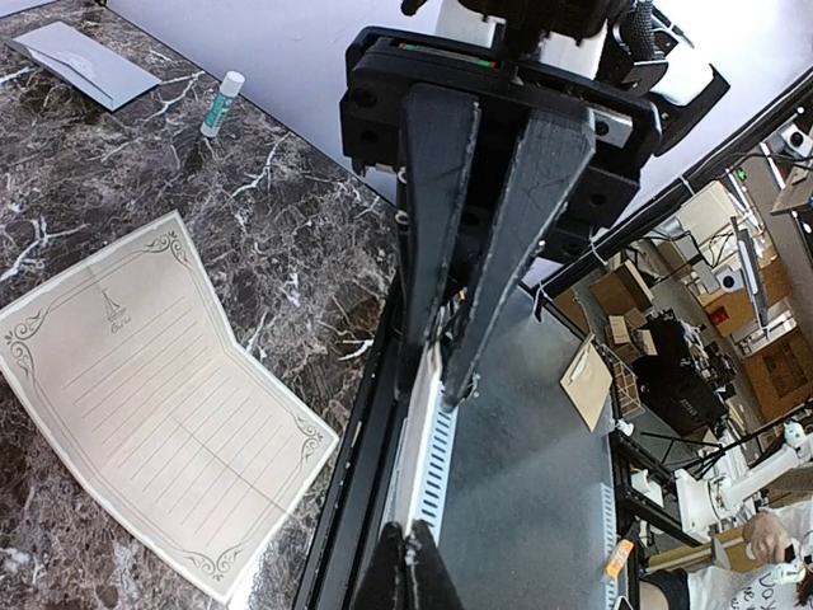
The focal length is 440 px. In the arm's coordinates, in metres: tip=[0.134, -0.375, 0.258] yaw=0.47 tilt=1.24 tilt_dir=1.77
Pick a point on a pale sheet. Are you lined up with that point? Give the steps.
Pale sheet: at (170, 425)
Where the gripper would land if lowered vertically: (187, 574)
Gap right in the image ≈ -0.035 m
Gap up in the image ≈ 0.108 m
Image right, in the arm's axes = (cos(yaw), sin(yaw)) = (cos(0.47), sin(0.47)) = (0.892, 0.453)
Image up, in the arm's axes = (-sin(yaw), cos(yaw)) = (-0.453, 0.892)
Move = gap right * image right + gap up * image up = -0.035 * (0.892, 0.453) + 0.108 * (-0.453, 0.892) = (-0.080, 0.080) m
Goal = tip + move = (0.134, -0.375) + (-0.080, 0.080) = (0.054, -0.295) m
Distance to move = sqrt((-0.080)^2 + 0.080^2) = 0.113 m
Lined up (within 0.02 m)? 0.113 >= 0.02, so no
